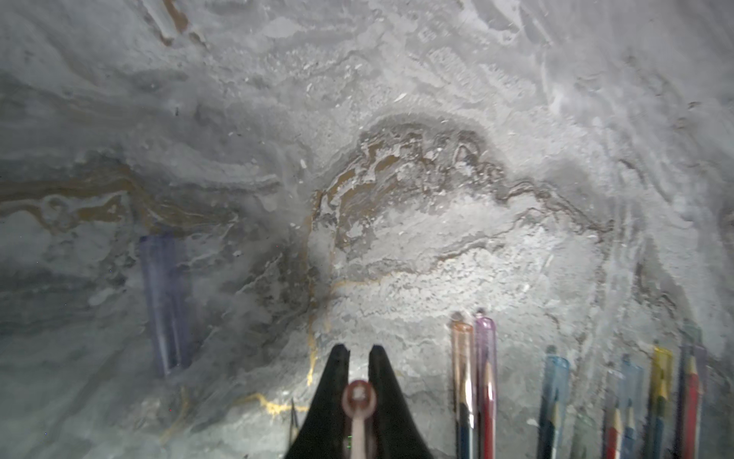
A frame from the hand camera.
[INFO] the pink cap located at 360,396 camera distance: 7.0 cm
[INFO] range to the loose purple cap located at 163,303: 9.4 cm
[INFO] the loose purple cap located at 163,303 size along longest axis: 4.7 cm
